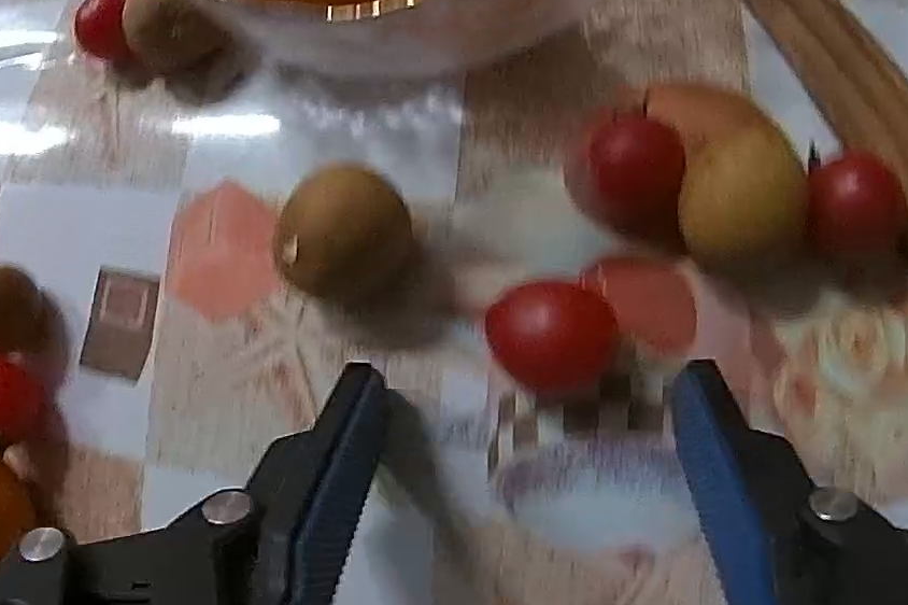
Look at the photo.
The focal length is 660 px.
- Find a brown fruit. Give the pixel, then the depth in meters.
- (342, 233), 0.112 m
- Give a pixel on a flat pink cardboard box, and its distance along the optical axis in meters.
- I can't tell, because I don't see any flat pink cardboard box.
